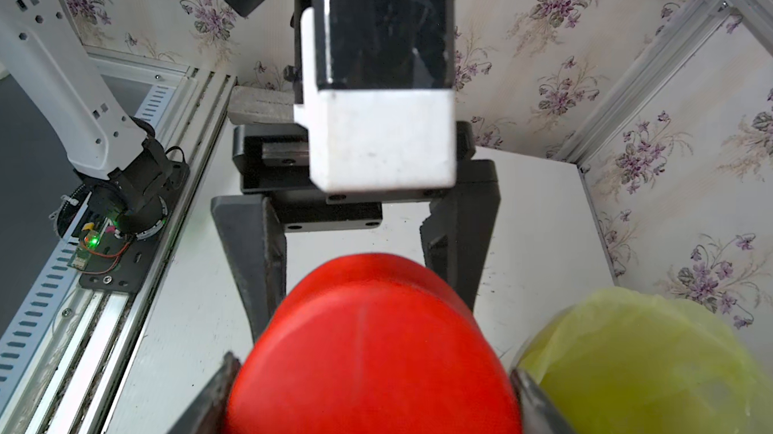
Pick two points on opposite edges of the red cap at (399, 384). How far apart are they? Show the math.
Actual span ≈ 5.4 cm
Opposite edges: (234, 384), (509, 384)
Apparent span = 509 − 234 = 275 px
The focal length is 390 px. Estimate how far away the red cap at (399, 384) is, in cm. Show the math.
Distance = focal length × actual span / apparent span = 390 × 5.4 / 275 = 7.7 cm
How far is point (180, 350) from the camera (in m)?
0.471
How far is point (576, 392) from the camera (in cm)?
35.4
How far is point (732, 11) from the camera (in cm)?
56.0
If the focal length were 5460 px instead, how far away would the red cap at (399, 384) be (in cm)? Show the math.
Distance = focal length × actual span / apparent span = 5460 × 5.4 / 275 = 107.2 cm
